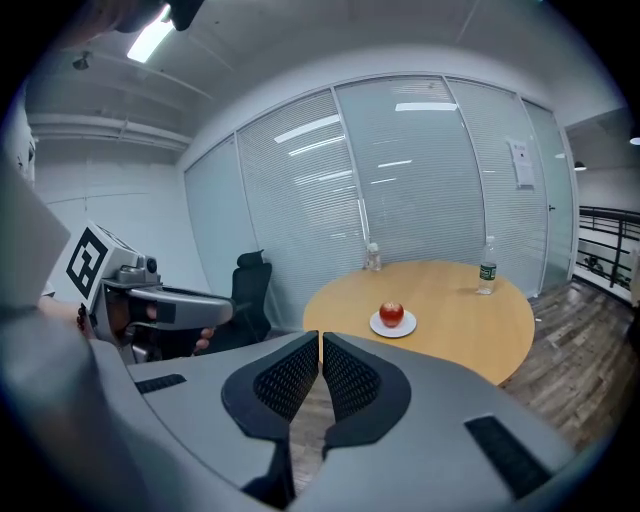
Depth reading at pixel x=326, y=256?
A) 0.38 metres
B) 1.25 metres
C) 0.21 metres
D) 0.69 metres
B)
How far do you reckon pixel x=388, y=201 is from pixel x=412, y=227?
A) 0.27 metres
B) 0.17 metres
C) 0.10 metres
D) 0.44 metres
A)
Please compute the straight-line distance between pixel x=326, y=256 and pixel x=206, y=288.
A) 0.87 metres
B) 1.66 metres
B)
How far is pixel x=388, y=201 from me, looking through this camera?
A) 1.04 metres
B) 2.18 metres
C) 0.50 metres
A)
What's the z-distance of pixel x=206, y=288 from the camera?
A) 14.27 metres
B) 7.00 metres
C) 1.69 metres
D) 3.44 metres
C)
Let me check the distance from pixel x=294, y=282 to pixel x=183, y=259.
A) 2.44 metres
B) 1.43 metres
B)
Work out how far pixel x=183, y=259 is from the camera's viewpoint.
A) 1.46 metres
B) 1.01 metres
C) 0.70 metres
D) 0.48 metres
A)
